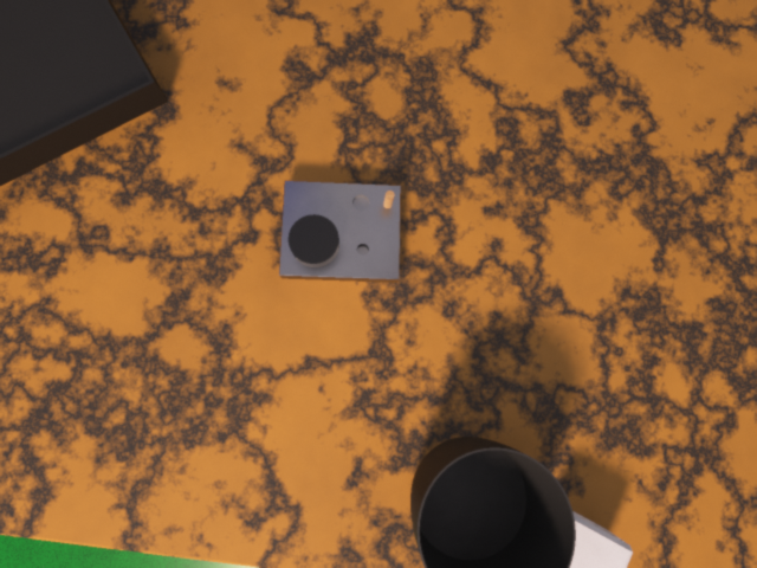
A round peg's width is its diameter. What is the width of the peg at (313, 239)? ~32 millimeters
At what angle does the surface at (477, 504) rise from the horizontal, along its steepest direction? ~0 degrees
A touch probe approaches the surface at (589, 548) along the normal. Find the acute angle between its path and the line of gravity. ~0 degrees
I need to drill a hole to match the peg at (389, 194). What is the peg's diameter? ~6 millimeters
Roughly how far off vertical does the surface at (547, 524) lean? ~3 degrees
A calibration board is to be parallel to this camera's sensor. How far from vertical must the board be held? ~81 degrees
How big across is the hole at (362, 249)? ~8 millimeters
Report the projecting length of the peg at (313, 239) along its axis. ~12 millimeters
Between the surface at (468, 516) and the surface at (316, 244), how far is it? ~196 millimeters
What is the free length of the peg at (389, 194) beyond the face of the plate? ~19 millimeters
